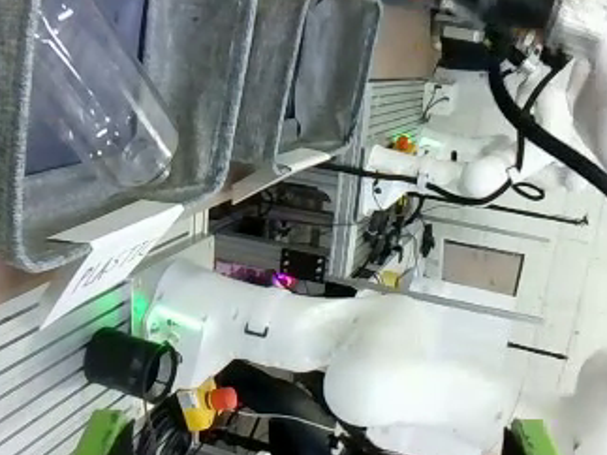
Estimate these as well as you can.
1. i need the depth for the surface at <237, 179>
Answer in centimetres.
Roughly 82.0 cm from the viewpoint.
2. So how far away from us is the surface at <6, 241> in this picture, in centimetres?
About 38.0 cm from the camera.
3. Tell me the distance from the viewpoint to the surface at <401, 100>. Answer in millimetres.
It's roughly 2238 mm from the lens.
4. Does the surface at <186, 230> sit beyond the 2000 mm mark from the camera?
no
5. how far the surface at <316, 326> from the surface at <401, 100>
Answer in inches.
Approximately 57.0 in.
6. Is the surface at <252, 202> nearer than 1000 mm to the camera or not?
no
